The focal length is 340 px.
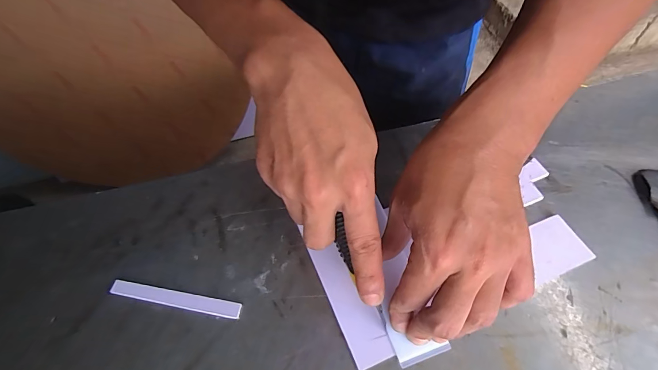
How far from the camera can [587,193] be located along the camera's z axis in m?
0.308

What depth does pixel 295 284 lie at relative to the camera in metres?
0.279

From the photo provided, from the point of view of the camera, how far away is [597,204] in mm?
303

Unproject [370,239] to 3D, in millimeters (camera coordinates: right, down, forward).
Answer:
(27, 35, 223)

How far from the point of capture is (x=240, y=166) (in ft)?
1.109

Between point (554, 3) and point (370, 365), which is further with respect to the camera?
point (370, 365)

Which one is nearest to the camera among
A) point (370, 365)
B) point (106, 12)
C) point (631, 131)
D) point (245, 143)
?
point (370, 365)

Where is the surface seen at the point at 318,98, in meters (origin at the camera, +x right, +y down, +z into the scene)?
(-0.006, -0.052, 0.206)

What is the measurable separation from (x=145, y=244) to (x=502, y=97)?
301 mm

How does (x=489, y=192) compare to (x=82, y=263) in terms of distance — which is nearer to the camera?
(x=489, y=192)

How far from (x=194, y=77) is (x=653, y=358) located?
1.120 metres

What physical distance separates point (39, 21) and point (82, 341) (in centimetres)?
91.5

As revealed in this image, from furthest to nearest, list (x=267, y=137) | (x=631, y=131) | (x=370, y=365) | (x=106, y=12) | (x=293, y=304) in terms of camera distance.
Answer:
(x=106, y=12) → (x=631, y=131) → (x=293, y=304) → (x=370, y=365) → (x=267, y=137)

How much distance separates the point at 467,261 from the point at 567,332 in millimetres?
126

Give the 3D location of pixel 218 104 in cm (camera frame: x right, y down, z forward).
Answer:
(-35.3, -25.7, 109.8)

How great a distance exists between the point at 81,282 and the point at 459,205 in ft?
0.991

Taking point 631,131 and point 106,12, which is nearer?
point 631,131

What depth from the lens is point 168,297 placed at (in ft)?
0.903

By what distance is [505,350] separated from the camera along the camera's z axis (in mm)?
247

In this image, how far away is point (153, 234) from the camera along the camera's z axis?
308 mm

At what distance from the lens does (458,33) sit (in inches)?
18.64

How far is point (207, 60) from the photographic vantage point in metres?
1.046

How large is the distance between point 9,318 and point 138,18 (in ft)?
2.943
